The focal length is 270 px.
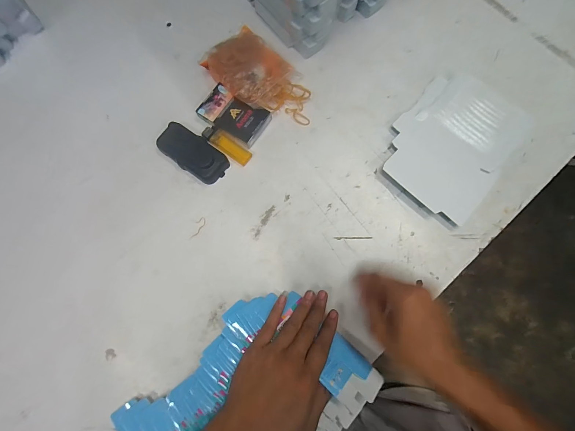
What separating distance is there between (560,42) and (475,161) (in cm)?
26.3

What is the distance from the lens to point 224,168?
1.286 feet

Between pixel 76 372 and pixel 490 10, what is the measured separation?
82.5 cm

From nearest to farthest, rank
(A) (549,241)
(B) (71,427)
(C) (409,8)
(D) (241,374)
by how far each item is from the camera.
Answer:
1. (D) (241,374)
2. (B) (71,427)
3. (C) (409,8)
4. (A) (549,241)

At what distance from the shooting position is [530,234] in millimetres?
1087

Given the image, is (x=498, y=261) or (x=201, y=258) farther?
(x=498, y=261)

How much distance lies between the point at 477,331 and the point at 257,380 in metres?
1.05

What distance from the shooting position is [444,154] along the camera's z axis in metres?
0.39

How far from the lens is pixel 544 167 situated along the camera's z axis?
0.39 m

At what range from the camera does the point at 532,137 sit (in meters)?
0.40

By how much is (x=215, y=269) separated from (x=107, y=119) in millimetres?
291

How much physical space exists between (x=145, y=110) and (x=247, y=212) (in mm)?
231

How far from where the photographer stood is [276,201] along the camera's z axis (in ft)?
1.27

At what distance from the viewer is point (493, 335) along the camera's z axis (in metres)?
0.97

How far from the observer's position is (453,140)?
1.295ft

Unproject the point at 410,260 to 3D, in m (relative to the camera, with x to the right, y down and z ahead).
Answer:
(0.168, 0.062, 0.364)

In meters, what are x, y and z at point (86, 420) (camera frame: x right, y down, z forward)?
(-0.251, 0.256, 0.333)

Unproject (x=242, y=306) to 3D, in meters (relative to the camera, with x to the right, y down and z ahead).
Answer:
(-0.058, 0.116, 0.341)

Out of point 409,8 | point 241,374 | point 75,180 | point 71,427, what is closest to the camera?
point 241,374

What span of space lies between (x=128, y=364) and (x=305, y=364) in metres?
0.24

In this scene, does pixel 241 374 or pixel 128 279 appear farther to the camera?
pixel 128 279

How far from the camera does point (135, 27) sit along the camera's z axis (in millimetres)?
438

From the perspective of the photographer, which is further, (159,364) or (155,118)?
(155,118)
